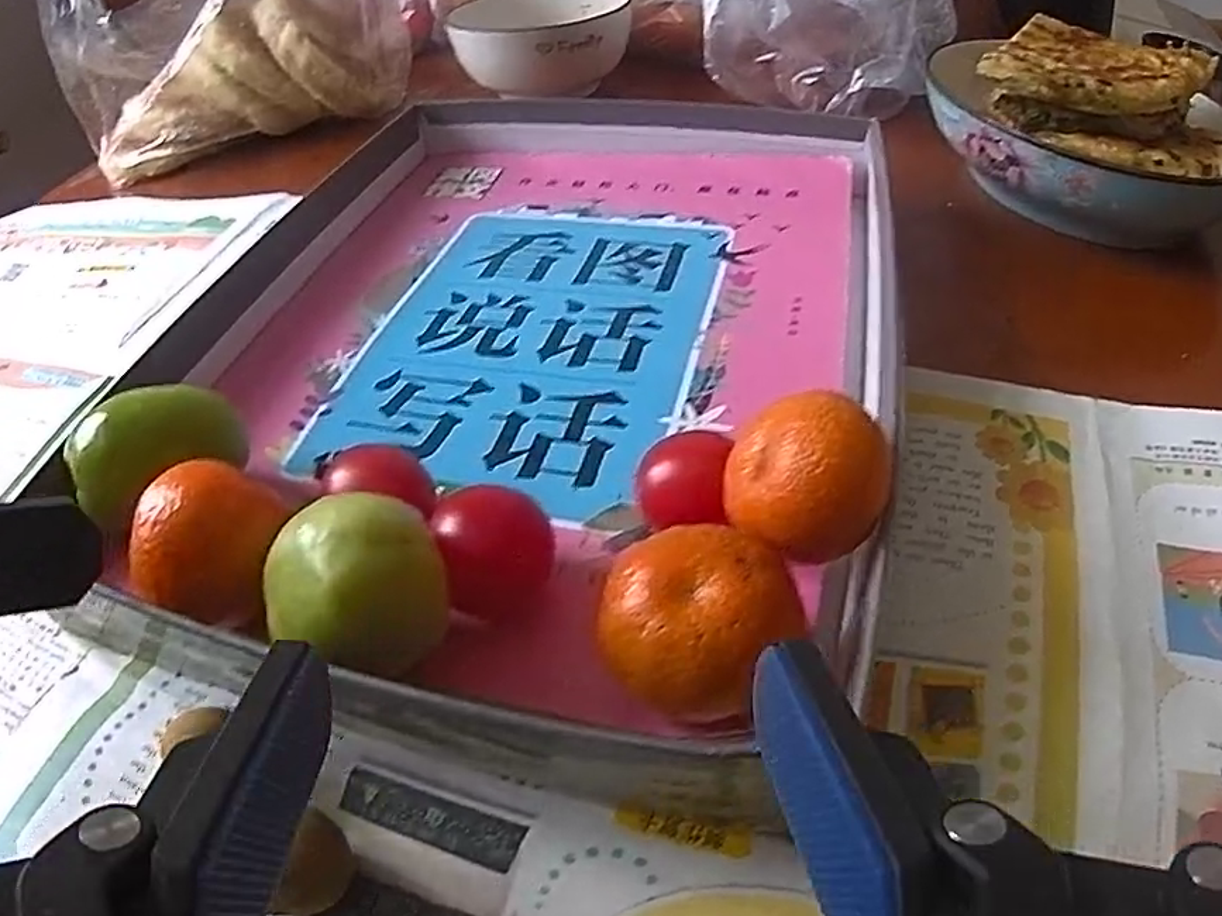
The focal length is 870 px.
Suppose a light puff of air blows the orange at <695, 605> slightly toward the camera's right. Do the orange at <695, 605> and the green fruit at <350, 579> end up further apart or closer together?
Answer: further apart
To move the green fruit at <350, 579> away from the middle of the image, do I slide it right or left?
Answer: left
